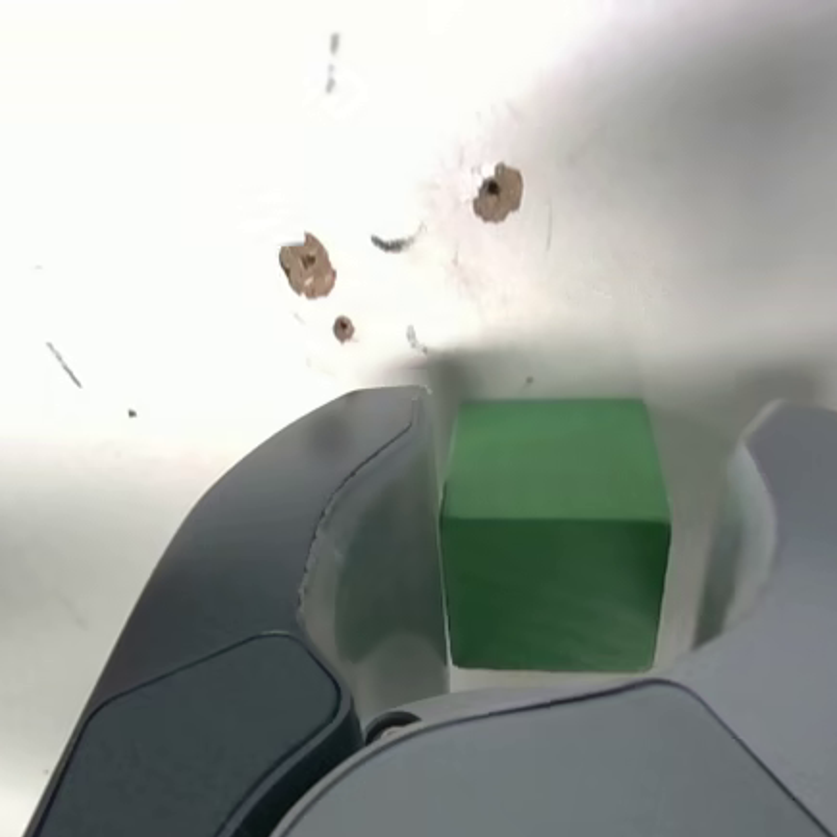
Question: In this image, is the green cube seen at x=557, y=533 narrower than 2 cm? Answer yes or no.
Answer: no

